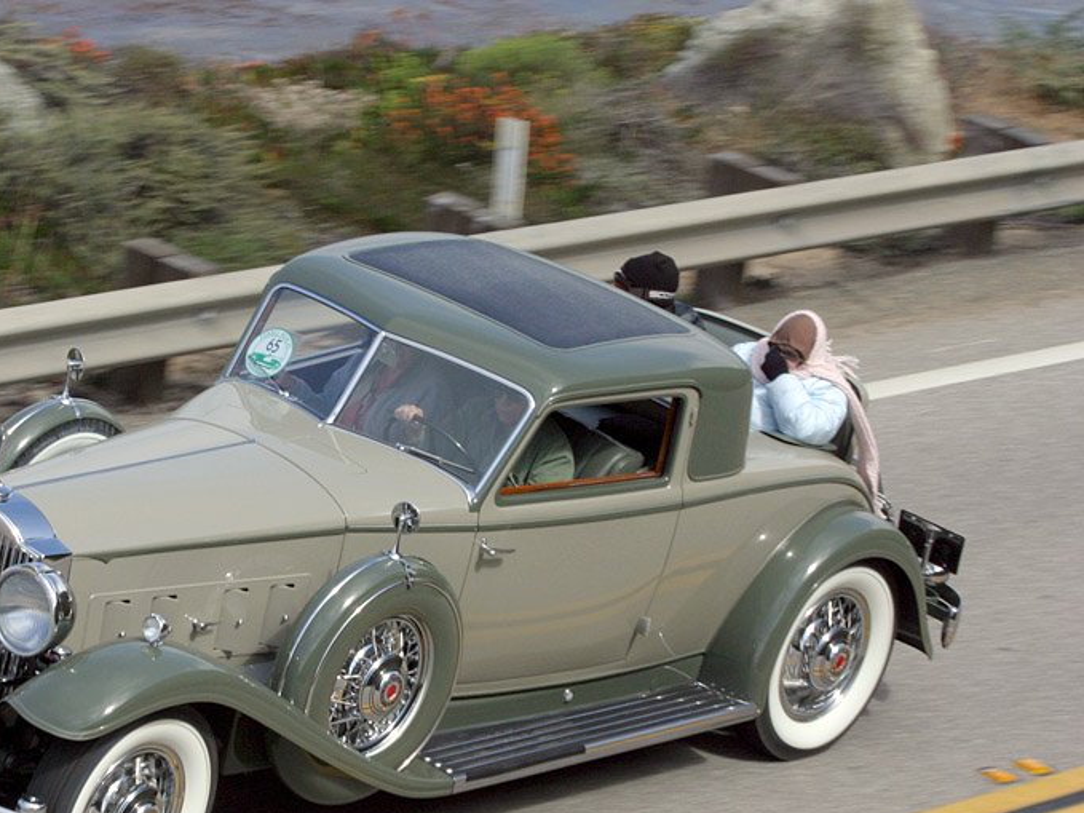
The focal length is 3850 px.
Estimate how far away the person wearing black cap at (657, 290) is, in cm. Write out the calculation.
Endpoints: (614, 275), (697, 315)
Real span ≈ 36.2 cm
Span in the image = √((697 - 614)² + (315 - 275)²) = 92 px
Distance from the camera = focal length × real span / span in the image = 3850 × 36.2 / 92 = 1514.9 cm
